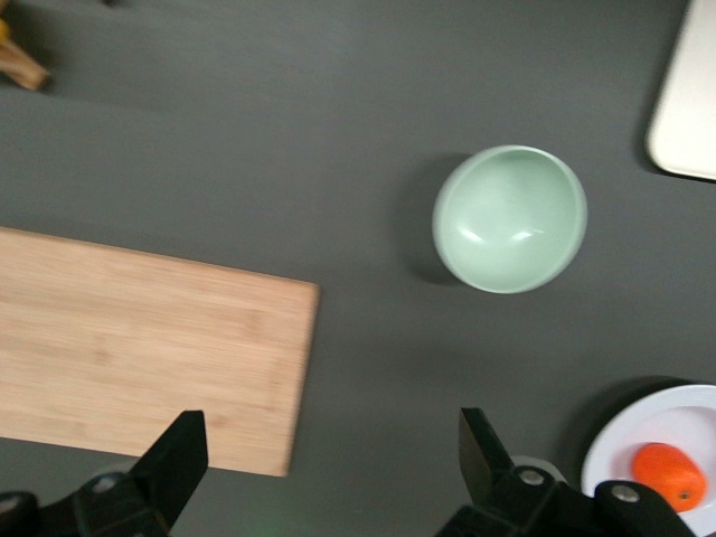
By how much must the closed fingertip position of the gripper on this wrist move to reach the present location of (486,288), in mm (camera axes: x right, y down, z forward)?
(130, -48, 251)

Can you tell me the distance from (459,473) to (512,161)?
0.372 meters

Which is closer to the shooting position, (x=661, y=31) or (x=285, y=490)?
(x=661, y=31)

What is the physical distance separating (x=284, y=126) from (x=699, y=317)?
0.500m

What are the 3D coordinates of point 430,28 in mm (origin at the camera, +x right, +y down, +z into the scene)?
(64, -227, 400)

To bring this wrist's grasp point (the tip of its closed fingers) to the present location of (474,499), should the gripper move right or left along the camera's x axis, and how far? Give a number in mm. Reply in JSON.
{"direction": "right", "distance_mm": 45}

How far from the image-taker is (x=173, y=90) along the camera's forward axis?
40.6 centimetres

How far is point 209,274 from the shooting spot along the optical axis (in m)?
0.442

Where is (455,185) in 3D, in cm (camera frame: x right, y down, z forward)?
(8.8, -8.2, 40.2)

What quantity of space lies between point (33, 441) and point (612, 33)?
2.458 feet

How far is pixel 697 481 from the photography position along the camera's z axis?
0.477 meters

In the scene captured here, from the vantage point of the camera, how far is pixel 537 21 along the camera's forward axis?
402 millimetres

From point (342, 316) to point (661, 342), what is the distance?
1.204 feet

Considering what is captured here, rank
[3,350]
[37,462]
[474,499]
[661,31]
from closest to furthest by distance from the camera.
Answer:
1. [474,499]
2. [661,31]
3. [3,350]
4. [37,462]

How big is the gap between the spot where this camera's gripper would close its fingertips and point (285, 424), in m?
0.354

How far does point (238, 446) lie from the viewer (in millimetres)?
498

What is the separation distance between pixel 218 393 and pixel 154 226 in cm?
19.1

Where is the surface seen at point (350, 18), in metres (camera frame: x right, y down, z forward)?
(-0.010, -0.234, 0.396)

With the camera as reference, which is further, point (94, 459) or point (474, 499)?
point (94, 459)

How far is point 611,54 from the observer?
411 millimetres

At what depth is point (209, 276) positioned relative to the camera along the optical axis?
44.2 cm

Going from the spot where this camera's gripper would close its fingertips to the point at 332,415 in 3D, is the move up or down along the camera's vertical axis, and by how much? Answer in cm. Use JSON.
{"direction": "down", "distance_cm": 10.3}

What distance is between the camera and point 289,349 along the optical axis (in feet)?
1.528

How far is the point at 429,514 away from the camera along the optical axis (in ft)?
1.782

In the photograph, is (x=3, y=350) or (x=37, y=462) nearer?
(x=3, y=350)

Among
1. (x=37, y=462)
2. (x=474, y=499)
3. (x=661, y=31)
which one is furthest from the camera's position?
(x=37, y=462)

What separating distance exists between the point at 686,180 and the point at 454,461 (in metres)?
0.402
